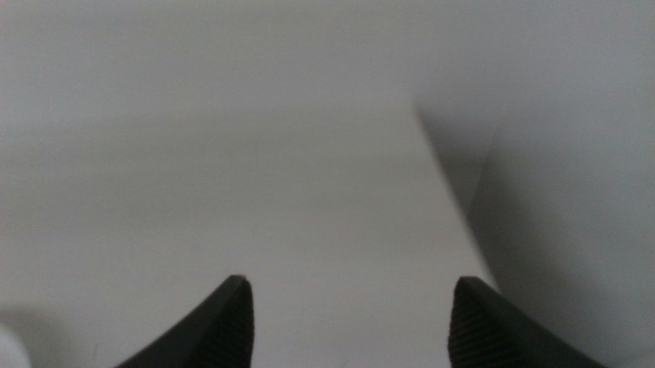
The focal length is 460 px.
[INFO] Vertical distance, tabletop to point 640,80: 13.4cm
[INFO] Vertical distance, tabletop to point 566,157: 0.0cm
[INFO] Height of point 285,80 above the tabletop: 5.0cm
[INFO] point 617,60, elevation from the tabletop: 13.7cm
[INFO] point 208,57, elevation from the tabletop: 9.1cm
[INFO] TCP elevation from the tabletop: 28.5cm
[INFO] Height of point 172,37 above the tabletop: 12.1cm
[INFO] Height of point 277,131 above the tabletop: 0.0cm
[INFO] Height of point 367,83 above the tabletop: 3.5cm
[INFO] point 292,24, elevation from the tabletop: 12.8cm
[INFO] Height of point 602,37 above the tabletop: 14.8cm
